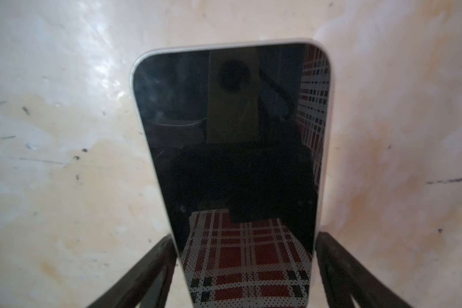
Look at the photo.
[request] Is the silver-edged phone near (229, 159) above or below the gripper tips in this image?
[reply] above
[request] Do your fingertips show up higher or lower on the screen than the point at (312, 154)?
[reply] lower
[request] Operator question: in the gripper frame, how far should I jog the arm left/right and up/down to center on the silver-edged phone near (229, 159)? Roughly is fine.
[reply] left: 1 cm and up: 5 cm
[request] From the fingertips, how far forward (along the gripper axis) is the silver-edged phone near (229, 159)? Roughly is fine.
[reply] 1 cm
